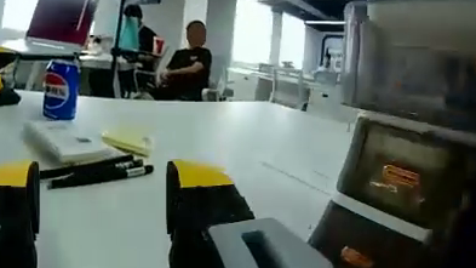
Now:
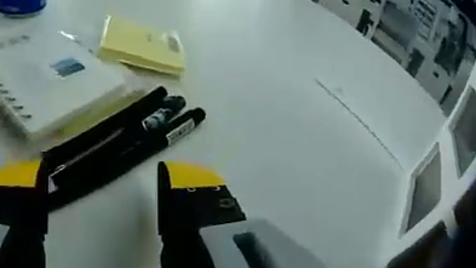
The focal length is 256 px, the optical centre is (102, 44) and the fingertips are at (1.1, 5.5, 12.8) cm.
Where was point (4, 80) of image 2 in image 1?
[52, 139]
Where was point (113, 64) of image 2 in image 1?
[108, 145]
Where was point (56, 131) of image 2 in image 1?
[72, 160]
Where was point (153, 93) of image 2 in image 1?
[125, 156]
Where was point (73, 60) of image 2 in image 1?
[86, 138]
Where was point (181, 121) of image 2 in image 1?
[136, 167]
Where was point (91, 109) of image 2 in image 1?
[92, 155]
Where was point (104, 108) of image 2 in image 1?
[98, 157]
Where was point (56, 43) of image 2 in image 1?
[79, 131]
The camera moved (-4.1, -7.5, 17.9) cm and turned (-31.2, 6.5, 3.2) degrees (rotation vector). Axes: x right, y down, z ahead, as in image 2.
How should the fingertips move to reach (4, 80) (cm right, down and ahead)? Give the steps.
Match in image 1: (52, 139)
Lens distortion: too large to triangulate
Depth: about 15.6 cm
Right of the camera: about -6.4 cm
Down from the camera: about 2.3 cm
Offset = (right, down, depth) - fingertips = (-6.4, 2.3, 15.6) - (1.1, 5.5, 12.8) = (-7.5, -3.2, 2.8) cm
Would the fingertips close on that exact spot? no
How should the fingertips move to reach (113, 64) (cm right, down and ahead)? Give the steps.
Match in image 1: (108, 145)
Lens distortion: too large to triangulate
Depth: about 20.3 cm
Right of the camera = (x - centre x) * depth / focal length = (113 - 102) * 20.3 / 256 = 0.9 cm
Down from the camera = (y - centre y) * depth / focal length = (64 - 44) * 20.3 / 256 = 1.6 cm
Offset = (right, down, depth) - fingertips = (0.9, 1.6, 20.3) - (1.1, 5.5, 12.8) = (-0.2, -3.9, 7.5) cm
Would the fingertips close on that exact spot? no
